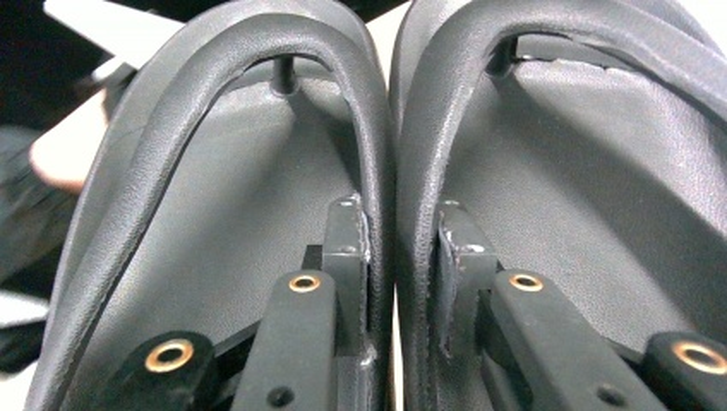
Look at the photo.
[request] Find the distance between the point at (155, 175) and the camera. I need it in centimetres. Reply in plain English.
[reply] The point at (155, 175) lies at roughly 10.1 centimetres from the camera.
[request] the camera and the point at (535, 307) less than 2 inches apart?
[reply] no
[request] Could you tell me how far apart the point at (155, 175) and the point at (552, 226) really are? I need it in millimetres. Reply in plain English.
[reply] Straight-line distance, the point at (155, 175) to the point at (552, 226): 122 millimetres.
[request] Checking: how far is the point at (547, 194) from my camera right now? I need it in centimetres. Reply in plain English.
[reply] From the viewpoint of this photo, the point at (547, 194) is 12.9 centimetres away.
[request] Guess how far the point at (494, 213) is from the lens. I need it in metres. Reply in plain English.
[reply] The point at (494, 213) is at a depth of 0.124 metres.
